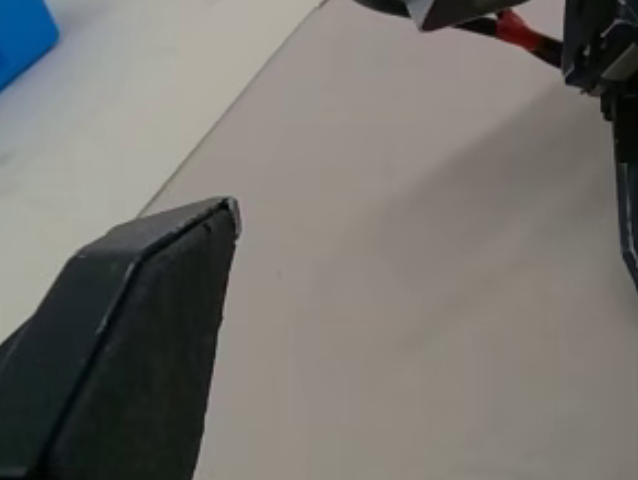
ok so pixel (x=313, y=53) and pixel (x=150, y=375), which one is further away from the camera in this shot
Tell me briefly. pixel (x=313, y=53)
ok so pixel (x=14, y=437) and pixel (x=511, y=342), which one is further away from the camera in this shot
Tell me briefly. pixel (x=511, y=342)
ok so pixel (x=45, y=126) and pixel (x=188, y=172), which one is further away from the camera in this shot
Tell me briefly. pixel (x=45, y=126)
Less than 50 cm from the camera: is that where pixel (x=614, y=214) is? yes
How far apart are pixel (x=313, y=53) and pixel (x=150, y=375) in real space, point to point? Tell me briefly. The distance is about 33.7 cm.
